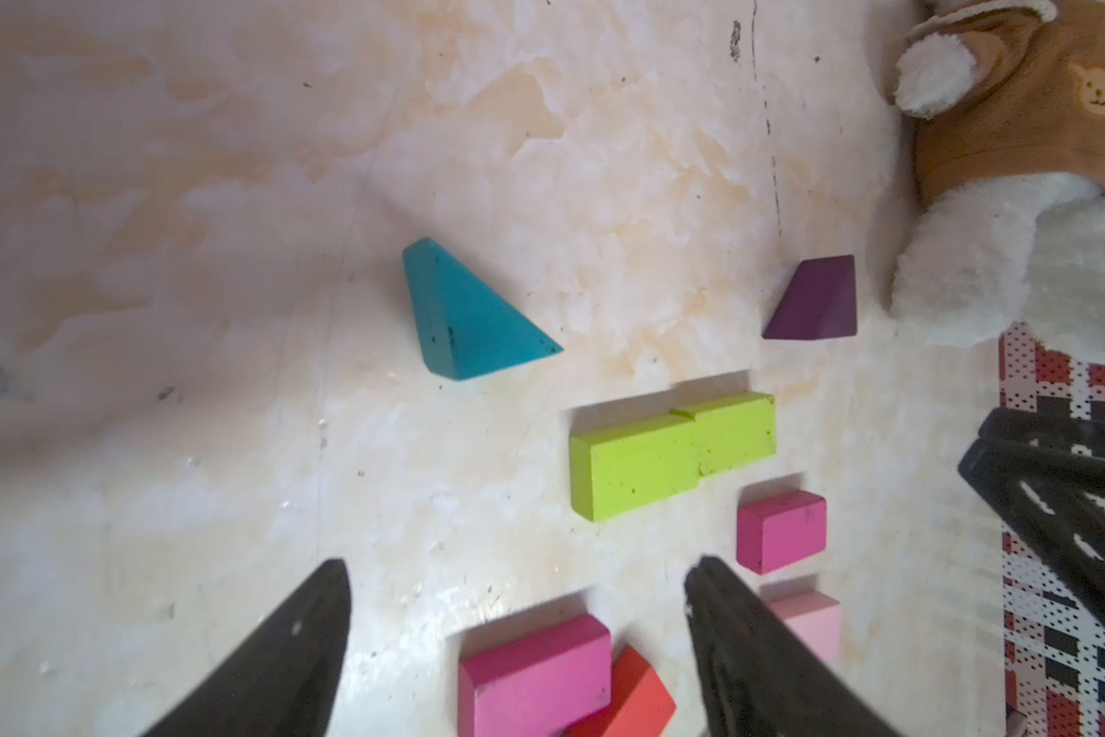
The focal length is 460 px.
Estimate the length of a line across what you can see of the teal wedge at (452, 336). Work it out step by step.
True span ≈ 3.4 cm
Edge pixels: (427, 367), (492, 290)
Span in pixels = √((492 - 427)² + (367 - 290)²) = 101 px
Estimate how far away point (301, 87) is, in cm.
14.1
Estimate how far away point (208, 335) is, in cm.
13.0
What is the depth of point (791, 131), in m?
0.268
